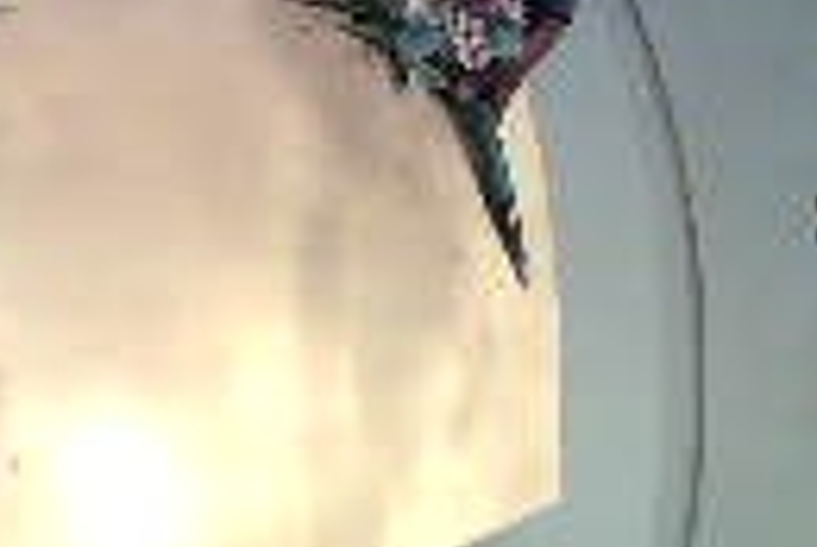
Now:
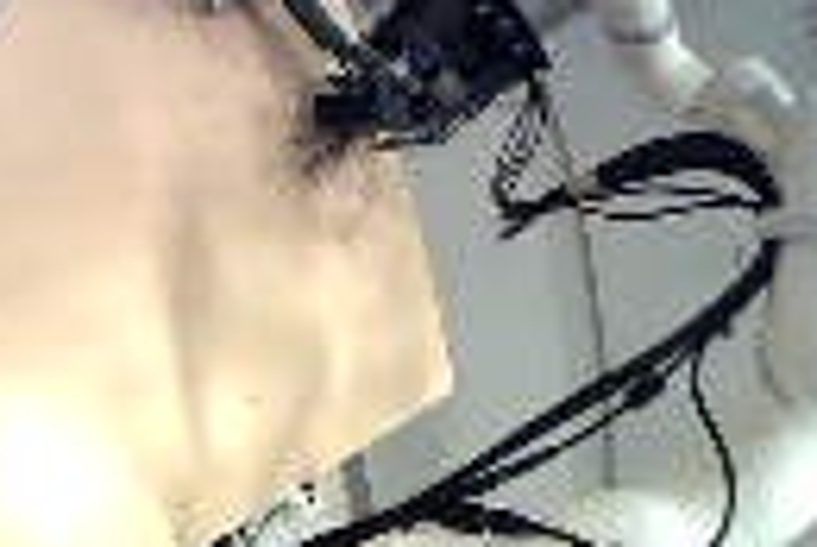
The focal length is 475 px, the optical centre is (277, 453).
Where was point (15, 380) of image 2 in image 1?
[180, 412]
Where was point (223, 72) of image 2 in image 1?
[414, 147]
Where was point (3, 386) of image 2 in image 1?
[167, 415]
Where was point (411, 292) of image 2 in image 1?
[540, 395]
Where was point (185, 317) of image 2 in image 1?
[345, 384]
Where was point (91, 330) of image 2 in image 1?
[259, 378]
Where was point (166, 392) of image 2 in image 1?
[313, 454]
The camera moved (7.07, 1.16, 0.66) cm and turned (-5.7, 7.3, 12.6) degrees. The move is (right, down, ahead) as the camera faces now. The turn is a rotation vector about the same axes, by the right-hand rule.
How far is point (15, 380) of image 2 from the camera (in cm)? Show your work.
In image 1: (180, 412)
Lens distortion: too large to triangulate
Depth ≈ 32.1 cm
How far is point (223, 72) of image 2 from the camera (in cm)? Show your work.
In image 1: (414, 147)
Lens distortion: too large to triangulate
Depth ≈ 42.5 cm
